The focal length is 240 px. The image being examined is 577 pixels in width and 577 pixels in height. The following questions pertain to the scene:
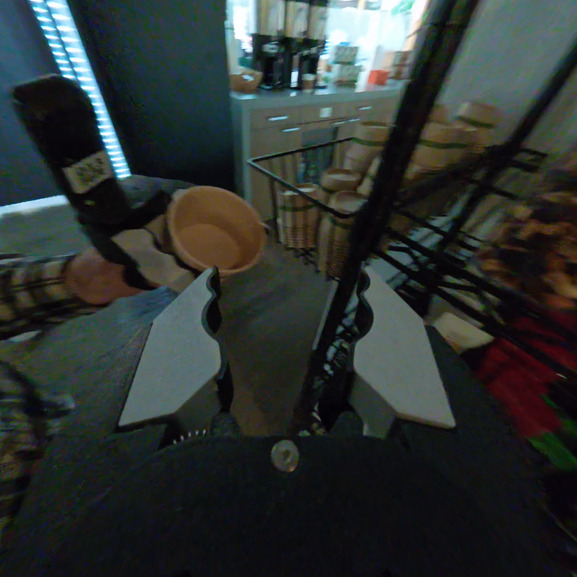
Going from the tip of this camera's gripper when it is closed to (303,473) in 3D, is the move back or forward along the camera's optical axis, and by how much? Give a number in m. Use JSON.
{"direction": "back", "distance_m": 0.105}

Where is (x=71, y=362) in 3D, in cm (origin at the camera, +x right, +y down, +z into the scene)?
(-126.6, 43.5, 141.5)

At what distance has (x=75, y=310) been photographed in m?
0.287

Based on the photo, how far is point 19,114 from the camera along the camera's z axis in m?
0.149

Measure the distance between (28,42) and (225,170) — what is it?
5.488 feet

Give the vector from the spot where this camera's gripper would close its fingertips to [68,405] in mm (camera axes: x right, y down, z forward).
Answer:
(-263, 155, 136)

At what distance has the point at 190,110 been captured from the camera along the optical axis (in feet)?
4.885

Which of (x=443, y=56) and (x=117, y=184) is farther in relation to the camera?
(x=117, y=184)

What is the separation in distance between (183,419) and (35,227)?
3170 millimetres

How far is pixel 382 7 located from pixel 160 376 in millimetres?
4121

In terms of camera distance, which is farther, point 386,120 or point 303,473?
point 386,120

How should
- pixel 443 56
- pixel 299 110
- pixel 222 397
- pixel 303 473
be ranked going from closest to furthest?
1. pixel 303 473
2. pixel 222 397
3. pixel 443 56
4. pixel 299 110

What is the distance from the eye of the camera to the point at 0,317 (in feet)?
0.885

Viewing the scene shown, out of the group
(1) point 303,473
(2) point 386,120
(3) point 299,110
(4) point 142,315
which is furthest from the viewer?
(2) point 386,120

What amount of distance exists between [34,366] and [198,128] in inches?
68.29

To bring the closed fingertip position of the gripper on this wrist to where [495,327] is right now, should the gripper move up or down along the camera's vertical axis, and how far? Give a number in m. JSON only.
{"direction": "down", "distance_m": 0.045}

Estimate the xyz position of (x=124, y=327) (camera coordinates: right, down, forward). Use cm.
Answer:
(-108.4, 25.7, 160.1)

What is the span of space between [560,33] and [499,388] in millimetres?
530

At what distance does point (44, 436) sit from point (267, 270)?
1883mm

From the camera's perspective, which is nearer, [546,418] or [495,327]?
[495,327]

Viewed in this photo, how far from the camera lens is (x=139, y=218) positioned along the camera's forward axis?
217mm

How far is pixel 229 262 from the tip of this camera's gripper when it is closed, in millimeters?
85

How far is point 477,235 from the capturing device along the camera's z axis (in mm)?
539

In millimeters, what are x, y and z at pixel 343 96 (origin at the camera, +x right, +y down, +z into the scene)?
(488, -1714, 2166)

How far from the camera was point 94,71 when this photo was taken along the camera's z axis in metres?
1.156

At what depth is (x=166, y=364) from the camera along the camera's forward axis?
0.239 feet

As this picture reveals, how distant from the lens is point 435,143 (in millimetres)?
329
